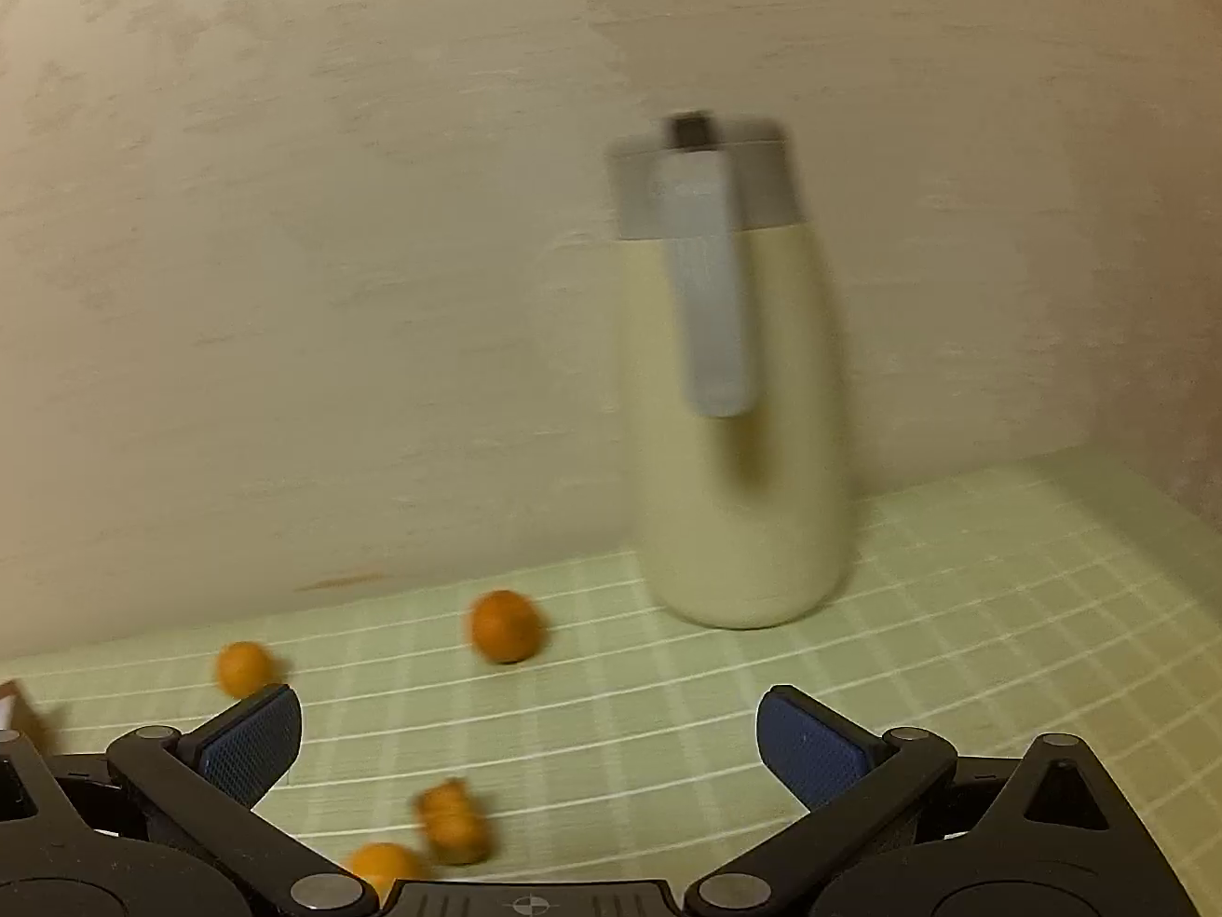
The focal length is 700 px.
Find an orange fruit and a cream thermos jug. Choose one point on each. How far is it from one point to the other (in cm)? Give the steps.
Orange fruit: pixel (509, 629), depth ≈ 38.9 cm
Cream thermos jug: pixel (705, 209), depth ≈ 25.5 cm
Gap across the image ≈ 20.3 cm
Depth gap = 38.9 - 25.5 = 13.4 cm
Distance = sqrt(gap across the image^2 + depth gap^2) = sqrt(20.3^2 + 13.4^2) = 24.3 cm
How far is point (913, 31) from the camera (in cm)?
34.3
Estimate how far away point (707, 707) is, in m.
0.34
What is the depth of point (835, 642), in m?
0.35
